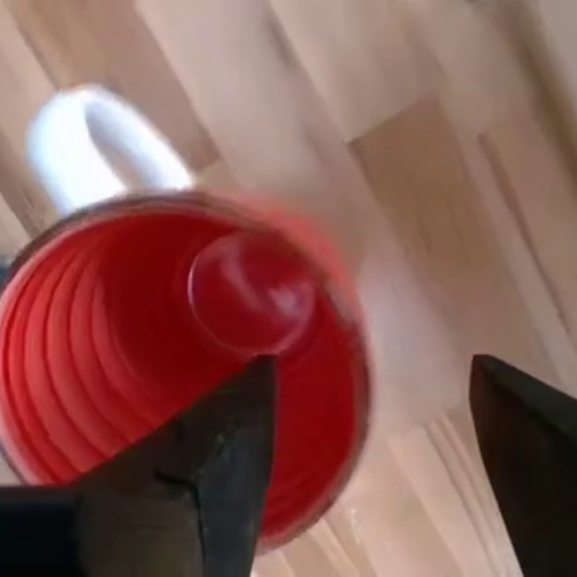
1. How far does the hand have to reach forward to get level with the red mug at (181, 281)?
9.2 centimetres
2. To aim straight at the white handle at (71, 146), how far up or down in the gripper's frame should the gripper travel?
4.4 centimetres up
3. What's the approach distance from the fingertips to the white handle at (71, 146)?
3.4 centimetres
